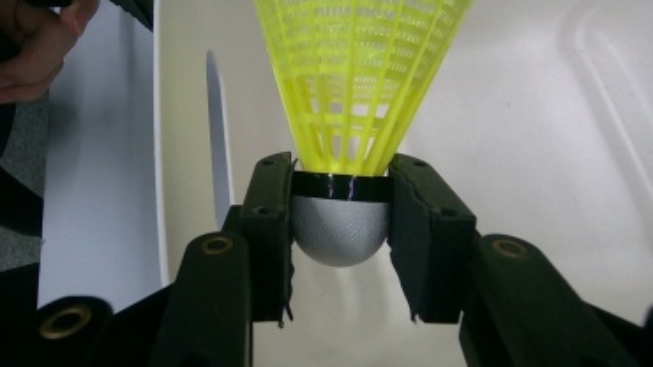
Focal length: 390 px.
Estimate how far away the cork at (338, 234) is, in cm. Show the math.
Actual span ≈ 1.5 cm
Edges: (336, 266), (341, 201)
Span in the image = sqrt((341 - 336)^2 + (266 - 201)^2) = 65 px
Distance = focal length * actual span / span in the image = 390 * 1.5 / 65 = 9.0 cm
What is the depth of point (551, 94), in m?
0.243
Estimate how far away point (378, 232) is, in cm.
9.0
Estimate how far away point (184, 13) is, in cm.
13.8
